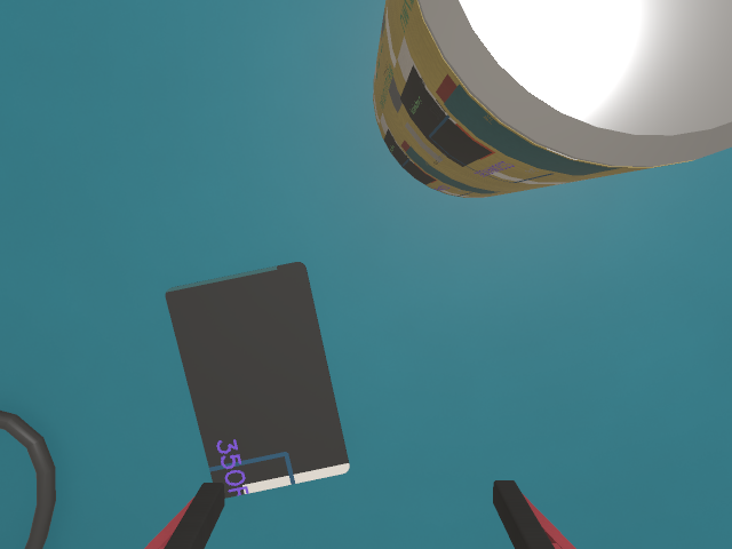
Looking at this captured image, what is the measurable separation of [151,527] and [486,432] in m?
0.14

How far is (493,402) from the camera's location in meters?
0.19

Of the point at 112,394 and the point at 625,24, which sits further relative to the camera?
the point at 112,394

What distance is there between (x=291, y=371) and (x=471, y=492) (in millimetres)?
88

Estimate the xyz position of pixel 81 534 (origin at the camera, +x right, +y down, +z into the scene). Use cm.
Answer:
(-11.3, 10.3, 19.0)

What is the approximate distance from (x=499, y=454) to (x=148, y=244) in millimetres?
159

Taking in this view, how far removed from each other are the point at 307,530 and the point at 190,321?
0.314ft

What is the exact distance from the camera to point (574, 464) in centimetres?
19.3

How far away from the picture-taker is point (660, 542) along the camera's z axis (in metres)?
0.20

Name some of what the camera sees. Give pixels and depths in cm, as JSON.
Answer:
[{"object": "can", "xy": [550, 89], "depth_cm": 6.9}, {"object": "card", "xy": [259, 379], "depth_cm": 18.4}]

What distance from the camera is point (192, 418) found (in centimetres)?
18.6

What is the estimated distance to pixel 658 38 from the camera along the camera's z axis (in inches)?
2.71

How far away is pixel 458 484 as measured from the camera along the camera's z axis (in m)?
0.19

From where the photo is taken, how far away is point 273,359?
184 millimetres

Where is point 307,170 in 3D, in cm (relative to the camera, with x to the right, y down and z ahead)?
(-2.2, -3.8, 17.7)

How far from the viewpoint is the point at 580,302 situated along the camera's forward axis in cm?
18.6
